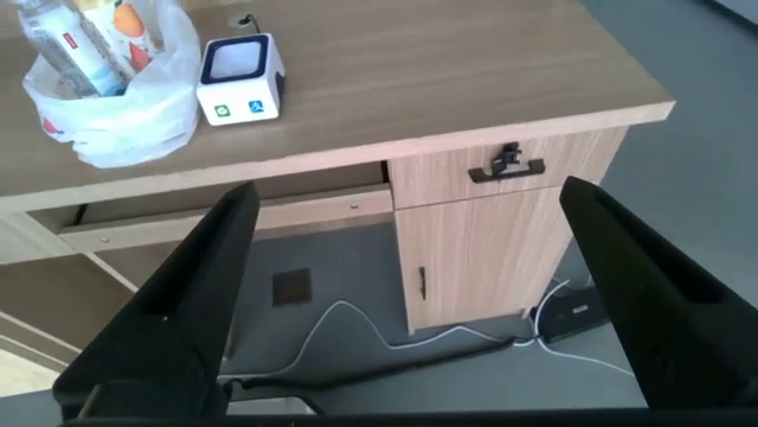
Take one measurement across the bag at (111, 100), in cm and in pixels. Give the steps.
Actual size ≈ 20.7 cm
Endpoints: (46, 131), (200, 60)
Size in pixels = √((200 − 46)² + (131 − 60)²) = 170 px
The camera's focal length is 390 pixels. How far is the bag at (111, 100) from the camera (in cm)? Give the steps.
Distance from the camera = focal length × actual size ÷ size in pixels = 390 × 20.7 ÷ 170 = 47.5 cm
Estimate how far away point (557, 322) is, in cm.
110.3
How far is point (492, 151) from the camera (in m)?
0.52
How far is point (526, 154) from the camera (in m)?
0.53
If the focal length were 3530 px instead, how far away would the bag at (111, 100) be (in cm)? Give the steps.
Distance from the camera = focal length × actual size ÷ size in pixels = 3530 × 20.7 ÷ 170 = 429.8 cm
